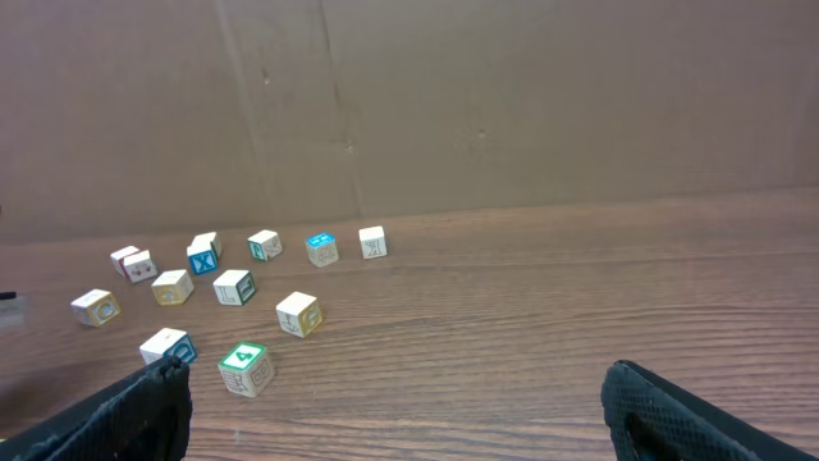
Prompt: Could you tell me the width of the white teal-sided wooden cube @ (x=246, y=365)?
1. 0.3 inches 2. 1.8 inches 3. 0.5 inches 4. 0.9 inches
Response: 2. 1.8 inches

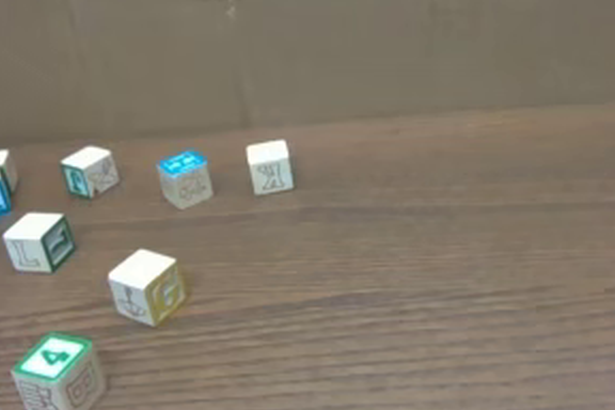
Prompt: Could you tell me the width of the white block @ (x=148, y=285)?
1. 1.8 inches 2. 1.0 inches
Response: 1. 1.8 inches

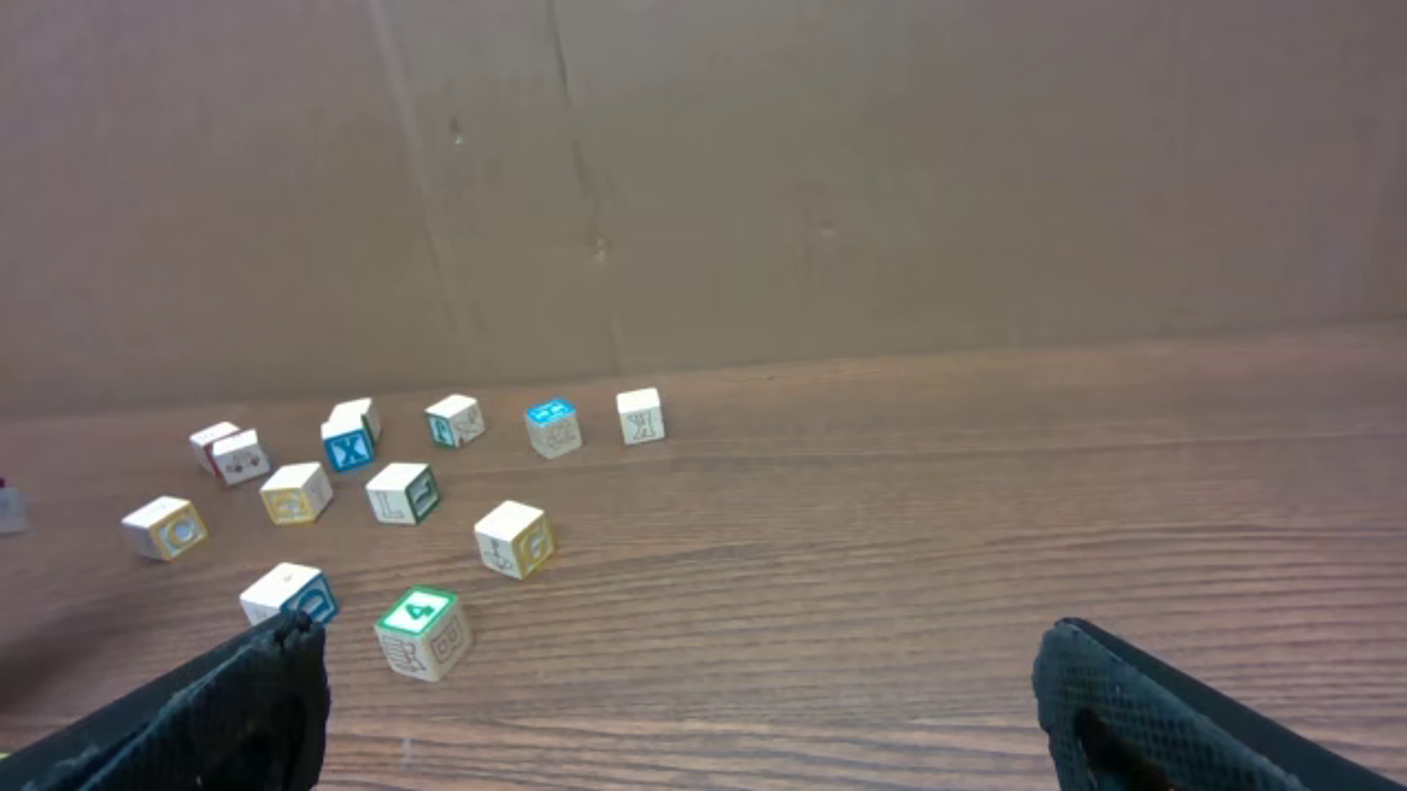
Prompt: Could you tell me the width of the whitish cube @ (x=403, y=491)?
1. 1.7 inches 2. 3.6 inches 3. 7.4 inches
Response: 1. 1.7 inches

